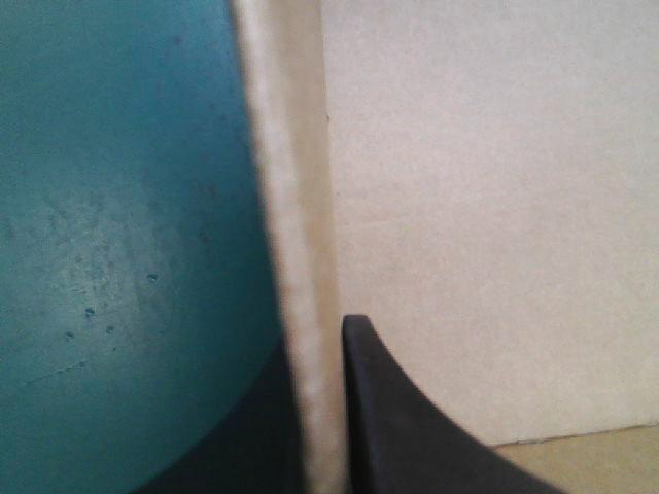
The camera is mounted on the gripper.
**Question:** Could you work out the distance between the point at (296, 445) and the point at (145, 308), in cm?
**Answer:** 16.6 cm.

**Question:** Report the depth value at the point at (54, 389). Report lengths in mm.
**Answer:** 223 mm.

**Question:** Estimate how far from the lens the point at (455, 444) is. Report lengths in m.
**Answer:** 0.069 m.

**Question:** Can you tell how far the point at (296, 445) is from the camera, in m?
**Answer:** 0.070 m.

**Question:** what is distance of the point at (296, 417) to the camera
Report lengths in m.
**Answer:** 0.077 m.

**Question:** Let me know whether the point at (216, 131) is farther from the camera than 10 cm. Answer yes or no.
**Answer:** Yes.

